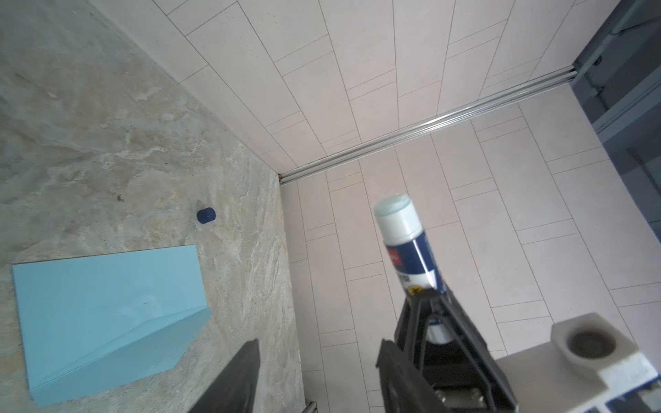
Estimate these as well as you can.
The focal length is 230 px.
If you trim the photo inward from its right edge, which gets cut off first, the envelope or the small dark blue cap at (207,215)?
the small dark blue cap
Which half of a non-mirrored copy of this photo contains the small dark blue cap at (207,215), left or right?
left
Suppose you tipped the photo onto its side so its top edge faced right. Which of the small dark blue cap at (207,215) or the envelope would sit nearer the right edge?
the small dark blue cap
